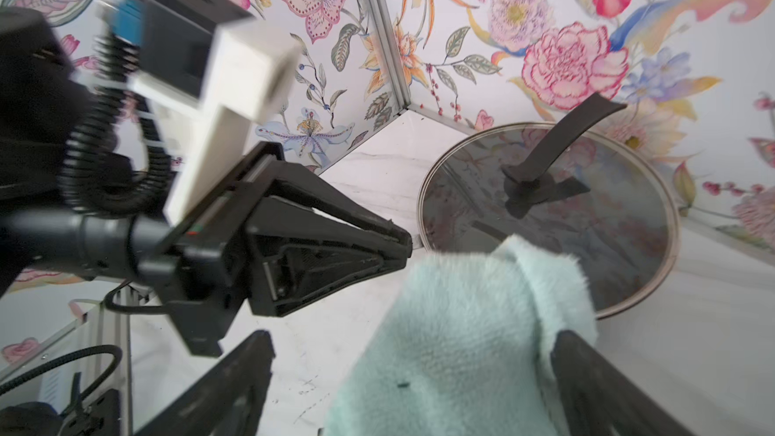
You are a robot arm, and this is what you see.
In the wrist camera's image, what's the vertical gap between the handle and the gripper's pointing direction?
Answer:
4 mm up.
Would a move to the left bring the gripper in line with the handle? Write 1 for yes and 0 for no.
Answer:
0
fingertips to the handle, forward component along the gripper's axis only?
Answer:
288 mm.
